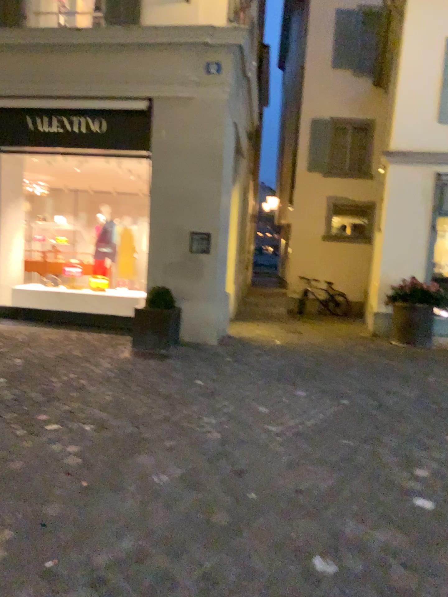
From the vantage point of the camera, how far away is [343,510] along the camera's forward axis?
7.93 feet

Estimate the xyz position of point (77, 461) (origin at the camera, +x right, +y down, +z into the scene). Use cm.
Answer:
(-83, 96, 278)

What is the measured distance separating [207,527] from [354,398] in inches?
95.5

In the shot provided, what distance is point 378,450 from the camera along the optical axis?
3184 millimetres

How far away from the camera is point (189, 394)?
13.4 ft

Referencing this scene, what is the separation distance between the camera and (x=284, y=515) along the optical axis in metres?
2.34

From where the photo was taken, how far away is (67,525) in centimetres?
218

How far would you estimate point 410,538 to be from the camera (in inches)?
87.1

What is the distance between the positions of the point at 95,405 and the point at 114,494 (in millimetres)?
1311

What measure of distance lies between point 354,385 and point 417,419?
94 cm

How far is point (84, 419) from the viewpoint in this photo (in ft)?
11.1

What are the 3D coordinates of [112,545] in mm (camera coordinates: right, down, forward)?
(-465, 1063, 2051)

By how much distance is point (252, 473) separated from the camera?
2738mm

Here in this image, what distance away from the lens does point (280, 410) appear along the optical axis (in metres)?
3.84

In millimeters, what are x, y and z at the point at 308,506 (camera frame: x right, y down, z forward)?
(422, 1066, 2438)
